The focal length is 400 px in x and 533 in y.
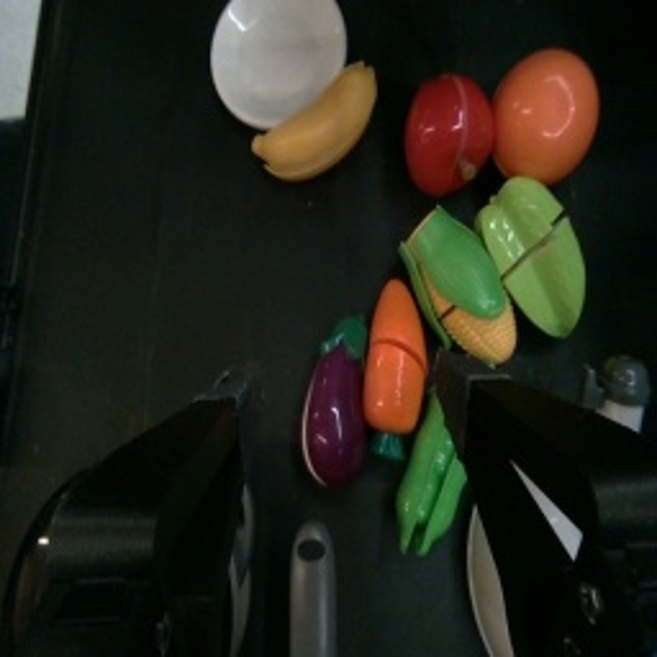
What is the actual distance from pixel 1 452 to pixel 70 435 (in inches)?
1.86

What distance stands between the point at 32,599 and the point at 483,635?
225mm

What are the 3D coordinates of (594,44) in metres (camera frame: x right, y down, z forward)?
(0.197, -0.158, 0.298)

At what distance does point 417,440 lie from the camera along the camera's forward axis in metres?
0.235

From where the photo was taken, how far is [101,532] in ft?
0.231

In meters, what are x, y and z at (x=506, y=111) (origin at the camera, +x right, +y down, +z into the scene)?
(0.106, -0.096, 0.239)

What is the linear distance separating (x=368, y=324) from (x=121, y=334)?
6.66 inches

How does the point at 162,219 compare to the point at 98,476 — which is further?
the point at 162,219

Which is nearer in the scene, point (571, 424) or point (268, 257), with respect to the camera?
point (571, 424)

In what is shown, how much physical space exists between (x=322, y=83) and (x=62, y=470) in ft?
0.878

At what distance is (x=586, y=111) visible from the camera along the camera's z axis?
0.229 metres

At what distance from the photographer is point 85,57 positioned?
32.4 cm

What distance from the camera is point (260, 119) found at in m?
0.294

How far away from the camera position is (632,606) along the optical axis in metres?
0.065

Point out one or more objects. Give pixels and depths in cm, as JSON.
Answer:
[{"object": "white bowl", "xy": [278, 52], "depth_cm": 30.9}, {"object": "orange carrot", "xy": [393, 355], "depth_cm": 23.3}, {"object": "banana", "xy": [314, 129], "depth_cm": 26.9}, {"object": "purple eggplant", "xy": [334, 417], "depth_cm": 22.7}]

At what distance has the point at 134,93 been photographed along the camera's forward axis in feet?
1.033

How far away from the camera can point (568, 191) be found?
27.6 centimetres

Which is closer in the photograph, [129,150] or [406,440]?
[406,440]
